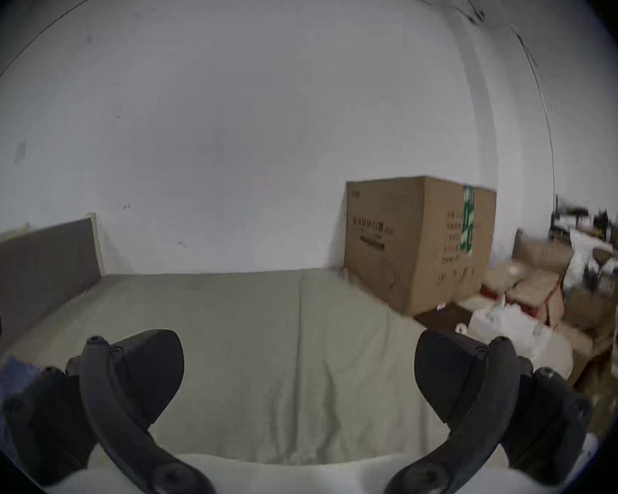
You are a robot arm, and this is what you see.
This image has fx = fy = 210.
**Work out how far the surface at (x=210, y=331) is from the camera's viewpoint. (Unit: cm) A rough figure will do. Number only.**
58

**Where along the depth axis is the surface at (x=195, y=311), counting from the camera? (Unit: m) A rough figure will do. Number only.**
0.68

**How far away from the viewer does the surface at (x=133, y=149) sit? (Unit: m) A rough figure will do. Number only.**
0.77

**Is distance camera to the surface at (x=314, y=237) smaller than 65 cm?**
No.

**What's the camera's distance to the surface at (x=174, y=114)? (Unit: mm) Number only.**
791

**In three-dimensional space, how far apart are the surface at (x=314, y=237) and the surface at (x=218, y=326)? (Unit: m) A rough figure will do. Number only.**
0.72

